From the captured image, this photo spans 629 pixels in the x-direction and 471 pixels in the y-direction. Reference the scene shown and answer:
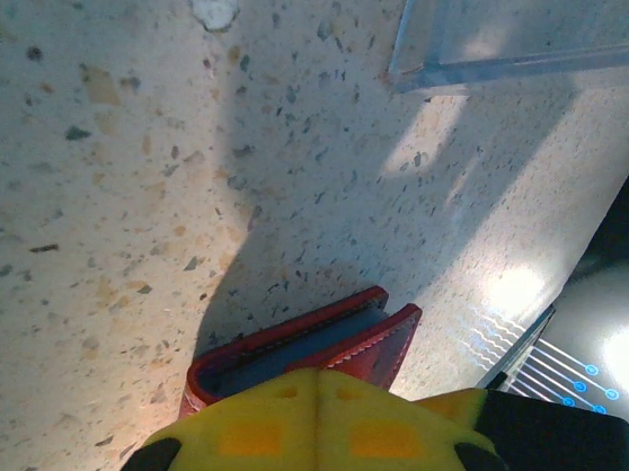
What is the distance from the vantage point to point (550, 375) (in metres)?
0.733

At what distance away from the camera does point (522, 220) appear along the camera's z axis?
0.239 metres

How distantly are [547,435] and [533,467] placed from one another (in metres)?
0.011

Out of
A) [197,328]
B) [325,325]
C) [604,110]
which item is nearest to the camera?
[197,328]

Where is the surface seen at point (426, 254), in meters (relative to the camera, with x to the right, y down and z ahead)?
(0.039, 0.006, 0.154)

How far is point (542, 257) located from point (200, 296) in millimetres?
348

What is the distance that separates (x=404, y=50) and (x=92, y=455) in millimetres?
97

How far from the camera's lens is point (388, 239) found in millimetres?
126

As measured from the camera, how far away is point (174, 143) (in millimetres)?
60

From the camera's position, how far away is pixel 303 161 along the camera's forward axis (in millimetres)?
82

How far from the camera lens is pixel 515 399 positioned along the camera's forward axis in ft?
0.362

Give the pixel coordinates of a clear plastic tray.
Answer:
(512, 44)

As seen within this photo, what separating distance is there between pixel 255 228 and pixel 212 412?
0.107 ft

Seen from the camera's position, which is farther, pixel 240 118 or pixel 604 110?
pixel 604 110

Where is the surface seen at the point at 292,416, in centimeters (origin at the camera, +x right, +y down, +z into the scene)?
(-0.4, 2.9, 7.1)

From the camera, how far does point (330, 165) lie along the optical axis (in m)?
0.089

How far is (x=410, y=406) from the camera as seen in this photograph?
0.242ft

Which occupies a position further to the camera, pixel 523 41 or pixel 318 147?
pixel 523 41
